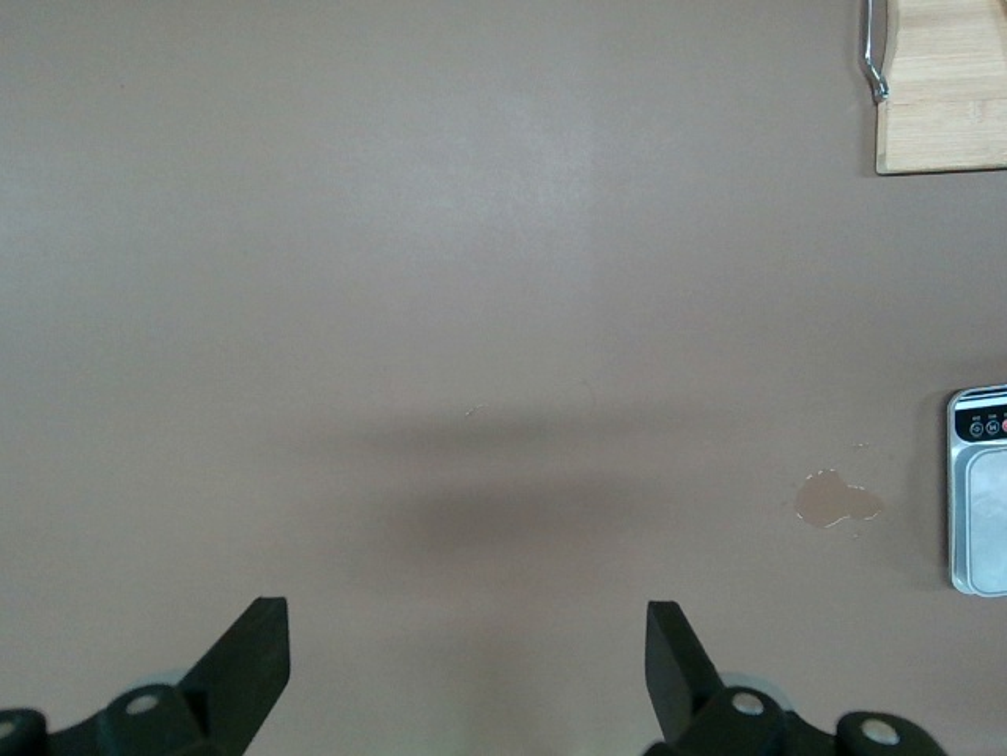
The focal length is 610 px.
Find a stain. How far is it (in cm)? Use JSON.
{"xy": [826, 503], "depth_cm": 59.3}
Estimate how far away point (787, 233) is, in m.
0.553
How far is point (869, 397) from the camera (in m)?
0.576
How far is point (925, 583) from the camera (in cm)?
60.5
